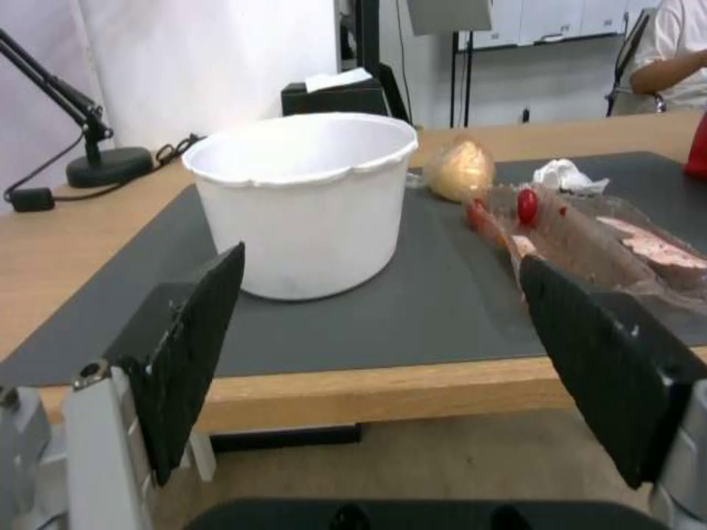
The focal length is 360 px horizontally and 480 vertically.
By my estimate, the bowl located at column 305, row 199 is 10.9 inches from the camera.
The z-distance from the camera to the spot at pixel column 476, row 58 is 109.4 inches.
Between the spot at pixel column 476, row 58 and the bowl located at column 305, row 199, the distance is 115.3 inches.
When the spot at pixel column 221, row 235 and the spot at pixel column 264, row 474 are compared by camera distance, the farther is the spot at pixel column 264, row 474.
